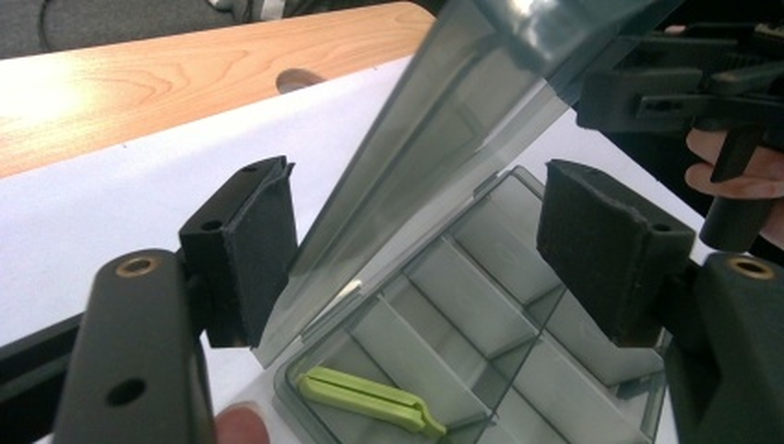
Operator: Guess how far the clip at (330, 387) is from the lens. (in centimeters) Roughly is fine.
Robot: 16 centimeters.
